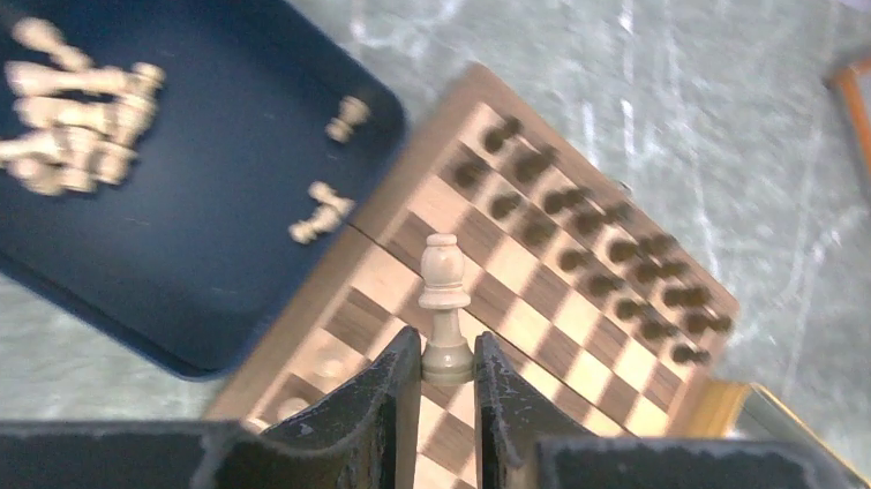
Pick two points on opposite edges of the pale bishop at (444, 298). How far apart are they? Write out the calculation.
Real size ~ 4.2 cm
Edges: (442, 234), (448, 385)
Size in the image = sqrt((448 - 442)**2 + (385 - 234)**2) = 151 px
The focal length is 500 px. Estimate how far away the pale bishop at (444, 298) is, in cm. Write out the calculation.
Depth = focal length * real size / size in the image = 500 * 4.2 / 151 = 13.9 cm
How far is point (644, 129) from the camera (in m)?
0.414
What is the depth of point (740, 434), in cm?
42.3
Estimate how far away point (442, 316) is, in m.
0.137
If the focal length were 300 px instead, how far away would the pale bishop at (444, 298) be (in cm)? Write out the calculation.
Depth = focal length * real size / size in the image = 300 * 4.2 / 151 = 8.3 cm
